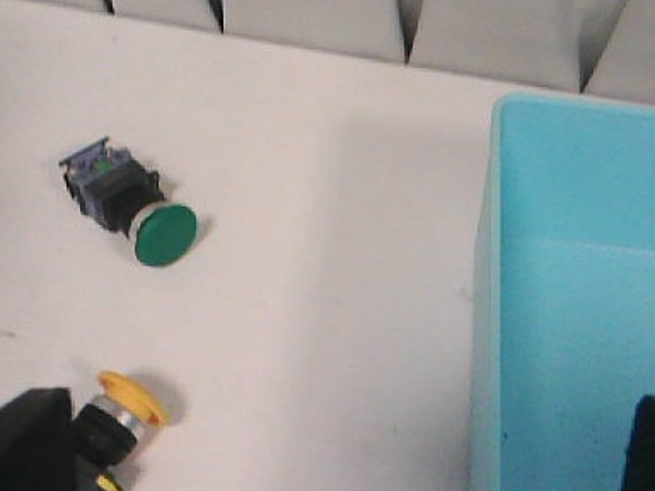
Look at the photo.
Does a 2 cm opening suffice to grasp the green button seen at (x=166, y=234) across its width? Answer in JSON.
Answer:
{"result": false}
